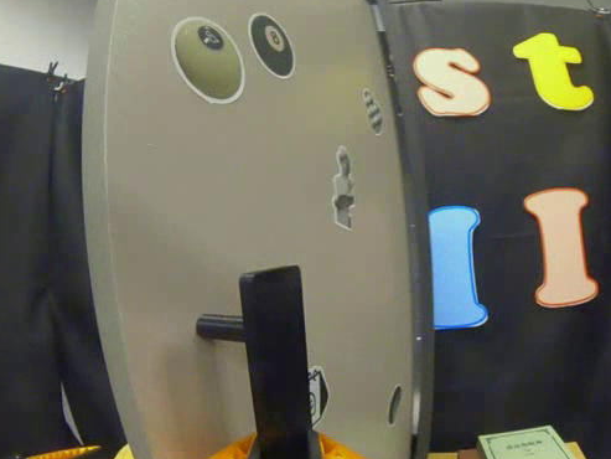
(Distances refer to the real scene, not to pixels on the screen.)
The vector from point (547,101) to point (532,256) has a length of 108 millimeters.
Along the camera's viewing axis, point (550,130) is 195 millimeters out.
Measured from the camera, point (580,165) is 188 millimeters away.
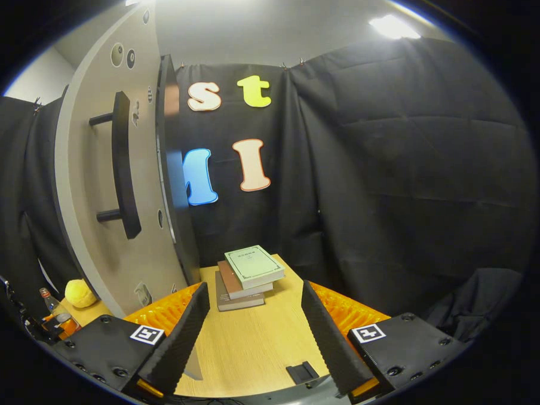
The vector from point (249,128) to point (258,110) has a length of 34 millimeters.
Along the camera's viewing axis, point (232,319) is 126 millimeters out.
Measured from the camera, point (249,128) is 227 millimeters away.
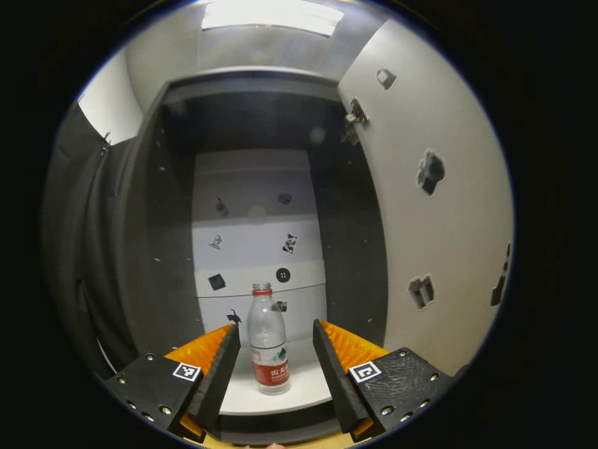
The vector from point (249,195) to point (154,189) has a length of 284 millimeters.
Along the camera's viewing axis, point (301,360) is 343 millimeters out.
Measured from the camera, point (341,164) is 393 millimeters away.
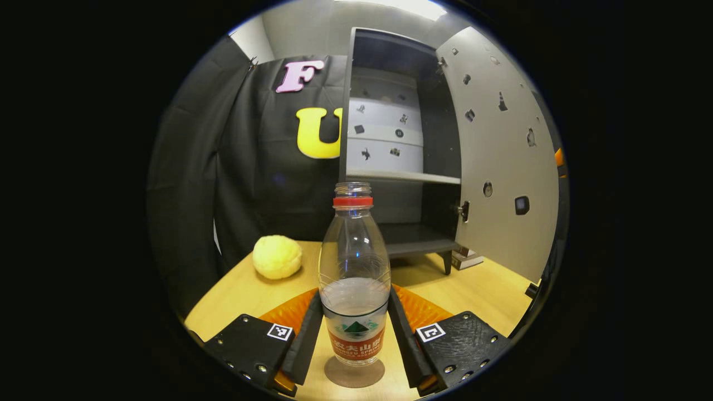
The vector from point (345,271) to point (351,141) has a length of 648 millimeters.
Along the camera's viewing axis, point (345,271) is 111 millimeters out.
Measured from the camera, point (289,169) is 845 millimeters away.
